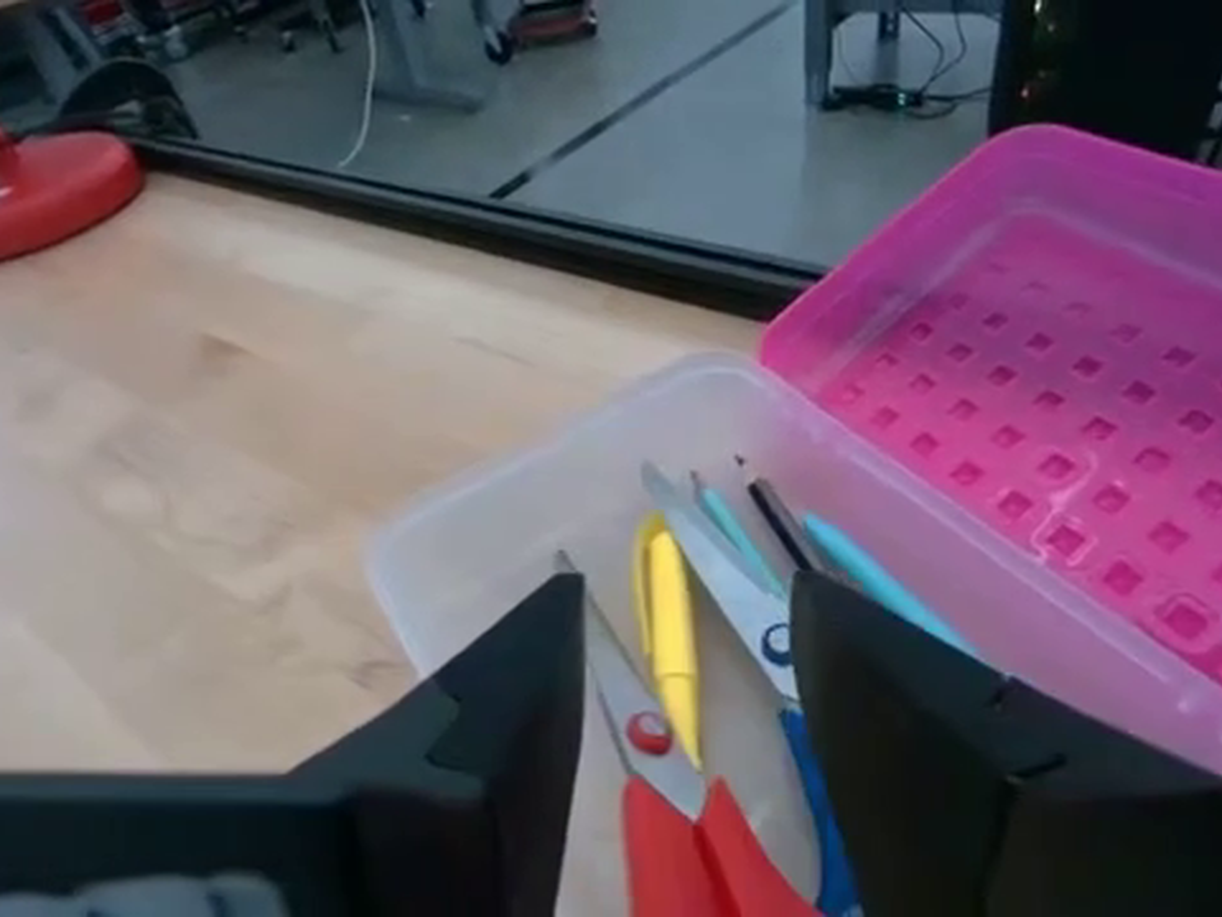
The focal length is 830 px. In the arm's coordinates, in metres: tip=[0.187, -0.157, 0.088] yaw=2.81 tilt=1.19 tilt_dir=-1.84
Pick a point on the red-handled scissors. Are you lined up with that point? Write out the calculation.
Red-handled scissors: at (701, 874)
Spot straight below the gripper: (730, 854)
Error right in the picture ≈ -0.005 m
Error up in the picture ≈ -0.003 m
Picture right, in the arm's axes = (cos(yaw), sin(yaw)) = (cos(2.81), sin(2.81)) = (-0.946, 0.326)
Picture up, in the arm's axes = (-sin(yaw), cos(yaw)) = (-0.326, -0.946)
Move = error right × picture right + error up × picture up = -0.005 × (-0.946, 0.326) + (-0.003) × (-0.326, -0.946) = (0.006, 0.001) m
New position = tip + move = (0.187, -0.157) + (0.006, 0.001) = (0.193, -0.156) m
Length of the move = √(0.006² + 0.001²) = 0.006 m
Lined up (within 0.02 m)? 0.006 < 0.02, so yes
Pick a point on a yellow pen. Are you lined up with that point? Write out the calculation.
Yellow pen: at (663, 599)
Spot straight below the gripper: (730, 854)
Error right in the picture ≈ -0.011 m
Error up in the picture ≈ 0.071 m
Picture right, in the arm's axes = (cos(yaw), sin(yaw)) = (cos(2.81), sin(2.81)) = (-0.946, 0.326)
Picture up, in the arm's axes = (-sin(yaw), cos(yaw)) = (-0.326, -0.946)
Move = error right × picture right + error up × picture up = -0.011 × (-0.946, 0.326) + 0.071 × (-0.326, -0.946) = (-0.013, -0.071) m
New position = tip + move = (0.187, -0.157) + (-0.013, -0.071) = (0.174, -0.228) m
Length of the move = √((-0.013)² + (-0.071)²) = 0.072 m
Lined up (within 0.02 m)? 0.072 ≥ 0.02, so no
